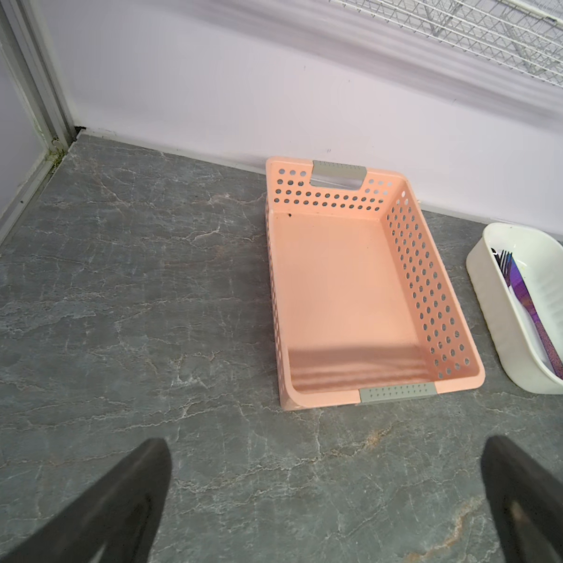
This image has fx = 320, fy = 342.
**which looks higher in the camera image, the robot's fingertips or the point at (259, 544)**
the robot's fingertips

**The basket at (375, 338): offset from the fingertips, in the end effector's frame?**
right: 7.5 centimetres, down: 16.1 centimetres, forward: 26.9 centimetres

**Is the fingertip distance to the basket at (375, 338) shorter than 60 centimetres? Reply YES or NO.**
YES

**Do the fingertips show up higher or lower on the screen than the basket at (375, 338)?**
lower

